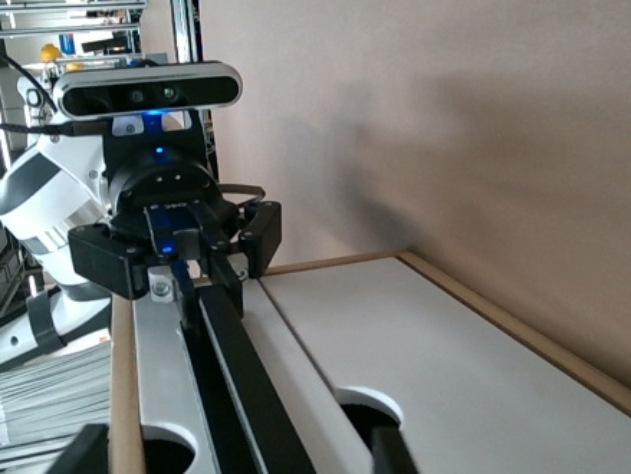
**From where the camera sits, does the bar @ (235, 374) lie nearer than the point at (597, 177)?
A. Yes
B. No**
A. Yes

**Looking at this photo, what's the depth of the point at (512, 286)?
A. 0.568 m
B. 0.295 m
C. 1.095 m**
B. 0.295 m

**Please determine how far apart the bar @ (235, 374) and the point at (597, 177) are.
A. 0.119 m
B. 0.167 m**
B. 0.167 m

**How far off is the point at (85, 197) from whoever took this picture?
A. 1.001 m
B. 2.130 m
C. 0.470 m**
C. 0.470 m

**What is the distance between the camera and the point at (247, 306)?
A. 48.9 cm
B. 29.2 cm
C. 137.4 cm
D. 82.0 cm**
B. 29.2 cm

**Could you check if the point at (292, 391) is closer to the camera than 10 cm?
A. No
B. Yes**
A. No

